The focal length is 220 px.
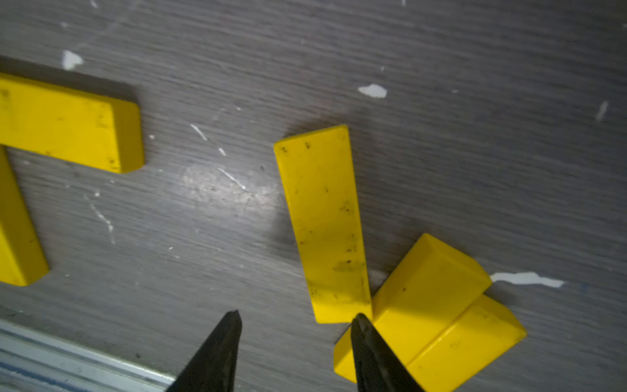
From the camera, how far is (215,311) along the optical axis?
148 millimetres

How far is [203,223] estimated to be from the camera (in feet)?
0.407

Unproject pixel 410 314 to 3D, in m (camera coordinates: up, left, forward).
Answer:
(-0.053, -0.052, 0.106)

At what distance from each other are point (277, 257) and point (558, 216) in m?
0.130

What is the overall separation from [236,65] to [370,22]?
2.15 inches

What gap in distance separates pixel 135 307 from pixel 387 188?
190mm

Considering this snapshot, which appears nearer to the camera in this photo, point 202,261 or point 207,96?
point 207,96

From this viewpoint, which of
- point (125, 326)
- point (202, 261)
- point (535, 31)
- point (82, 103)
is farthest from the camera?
point (125, 326)

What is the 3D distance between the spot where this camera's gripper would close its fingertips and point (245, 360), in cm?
10.1

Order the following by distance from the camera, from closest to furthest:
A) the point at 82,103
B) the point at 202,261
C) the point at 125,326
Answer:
1. the point at 82,103
2. the point at 202,261
3. the point at 125,326

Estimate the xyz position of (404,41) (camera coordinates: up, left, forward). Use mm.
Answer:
(53, -37, 81)

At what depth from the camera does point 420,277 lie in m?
0.099

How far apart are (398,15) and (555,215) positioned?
0.101 meters

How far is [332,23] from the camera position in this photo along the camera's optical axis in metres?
0.082

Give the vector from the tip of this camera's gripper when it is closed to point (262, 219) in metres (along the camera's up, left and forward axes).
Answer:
(0.040, 0.023, 0.022)

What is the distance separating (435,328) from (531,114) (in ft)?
0.310

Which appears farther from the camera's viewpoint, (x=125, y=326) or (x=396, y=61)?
(x=125, y=326)

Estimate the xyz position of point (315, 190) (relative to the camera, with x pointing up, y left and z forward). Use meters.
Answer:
(0.003, -0.005, 0.092)

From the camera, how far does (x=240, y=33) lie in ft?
0.289

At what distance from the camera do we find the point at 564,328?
0.111 m

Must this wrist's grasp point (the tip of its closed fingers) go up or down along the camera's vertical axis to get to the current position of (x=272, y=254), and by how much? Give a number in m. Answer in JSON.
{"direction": "up", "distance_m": 0.020}

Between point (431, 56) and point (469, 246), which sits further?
point (469, 246)

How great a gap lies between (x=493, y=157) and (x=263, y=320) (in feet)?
0.486

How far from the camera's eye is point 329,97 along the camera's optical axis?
0.091 meters

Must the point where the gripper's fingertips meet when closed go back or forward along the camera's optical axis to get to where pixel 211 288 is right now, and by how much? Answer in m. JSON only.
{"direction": "forward", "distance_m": 0.046}

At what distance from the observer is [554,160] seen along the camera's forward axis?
0.086 m

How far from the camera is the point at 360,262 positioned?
4.00 inches
